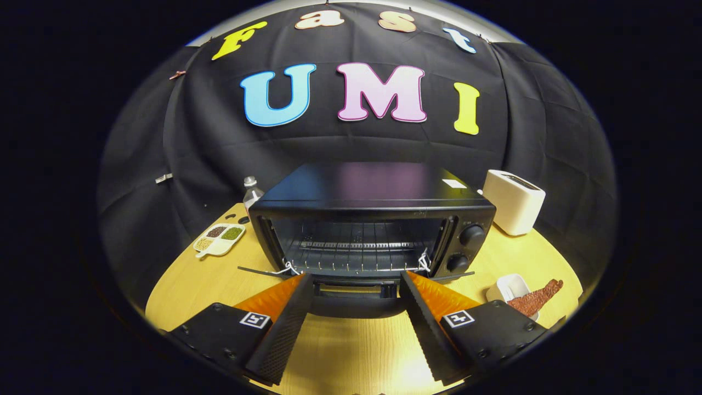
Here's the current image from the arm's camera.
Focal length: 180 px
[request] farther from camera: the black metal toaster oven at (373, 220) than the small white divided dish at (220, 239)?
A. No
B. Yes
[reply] A.
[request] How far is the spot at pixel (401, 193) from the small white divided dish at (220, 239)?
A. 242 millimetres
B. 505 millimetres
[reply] B.
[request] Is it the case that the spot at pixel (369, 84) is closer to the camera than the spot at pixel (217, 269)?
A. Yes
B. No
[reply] B.
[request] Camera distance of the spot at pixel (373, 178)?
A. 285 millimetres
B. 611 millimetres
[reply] A.
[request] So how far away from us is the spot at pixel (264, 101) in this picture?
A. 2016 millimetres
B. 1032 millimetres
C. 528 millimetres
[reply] C.
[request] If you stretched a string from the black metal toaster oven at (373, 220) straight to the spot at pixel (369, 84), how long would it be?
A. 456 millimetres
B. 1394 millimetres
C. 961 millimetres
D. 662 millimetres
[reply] D.
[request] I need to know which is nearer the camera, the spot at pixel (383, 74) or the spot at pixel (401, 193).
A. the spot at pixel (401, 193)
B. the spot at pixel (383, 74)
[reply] A.
